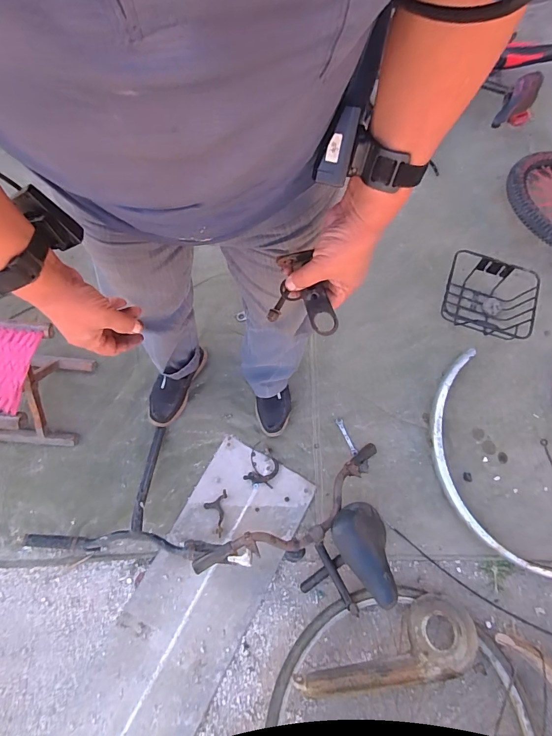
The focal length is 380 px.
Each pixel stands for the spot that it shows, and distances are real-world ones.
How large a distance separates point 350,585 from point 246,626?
277mm

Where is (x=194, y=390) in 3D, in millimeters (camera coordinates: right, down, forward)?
(-248, 70, 1158)

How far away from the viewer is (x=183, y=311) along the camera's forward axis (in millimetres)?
826

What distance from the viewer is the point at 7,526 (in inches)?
39.62

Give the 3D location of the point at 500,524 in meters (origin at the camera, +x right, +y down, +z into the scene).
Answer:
(0.577, 0.404, 0.981)

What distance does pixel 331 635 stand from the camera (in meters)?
0.94

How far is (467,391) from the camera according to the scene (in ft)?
3.72

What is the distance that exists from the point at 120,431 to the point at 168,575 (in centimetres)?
40.8

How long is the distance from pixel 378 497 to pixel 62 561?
2.802ft

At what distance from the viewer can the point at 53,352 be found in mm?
1102

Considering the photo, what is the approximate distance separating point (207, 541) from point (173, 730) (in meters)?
0.39

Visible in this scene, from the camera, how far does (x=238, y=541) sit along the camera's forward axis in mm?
897

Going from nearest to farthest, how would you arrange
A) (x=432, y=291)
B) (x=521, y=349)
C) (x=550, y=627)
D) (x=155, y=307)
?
(x=155, y=307) → (x=550, y=627) → (x=521, y=349) → (x=432, y=291)

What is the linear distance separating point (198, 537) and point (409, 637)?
22.19 inches

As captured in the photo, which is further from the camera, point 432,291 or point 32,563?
point 432,291

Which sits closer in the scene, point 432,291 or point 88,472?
point 88,472

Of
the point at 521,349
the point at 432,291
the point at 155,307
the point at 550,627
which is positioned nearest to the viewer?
the point at 155,307

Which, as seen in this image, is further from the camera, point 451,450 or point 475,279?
point 475,279

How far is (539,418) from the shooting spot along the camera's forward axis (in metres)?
1.08

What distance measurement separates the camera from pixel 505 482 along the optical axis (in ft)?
3.38

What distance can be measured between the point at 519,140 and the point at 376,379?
121.4 centimetres

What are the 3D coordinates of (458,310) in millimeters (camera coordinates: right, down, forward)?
(586, -184, 1224)

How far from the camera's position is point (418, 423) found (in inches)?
43.84
